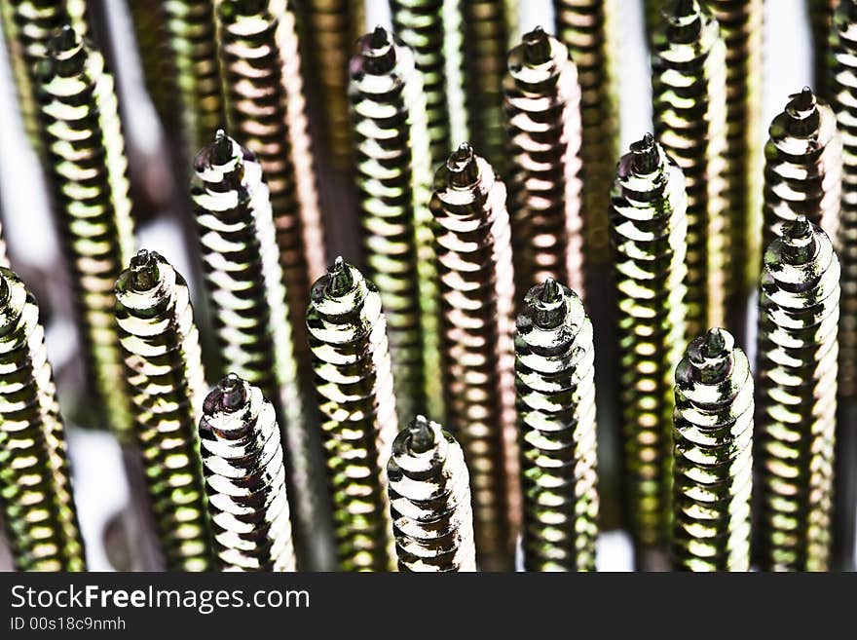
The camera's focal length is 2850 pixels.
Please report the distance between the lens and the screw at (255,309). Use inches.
Close to 7.4 inches.
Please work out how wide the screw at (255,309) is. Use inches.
I'd estimate 0.2 inches.
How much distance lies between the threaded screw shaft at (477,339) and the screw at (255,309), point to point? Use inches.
They're about 0.6 inches apart.
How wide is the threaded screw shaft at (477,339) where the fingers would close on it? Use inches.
I'd say 0.2 inches.
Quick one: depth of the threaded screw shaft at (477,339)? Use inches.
It's about 7.4 inches away.
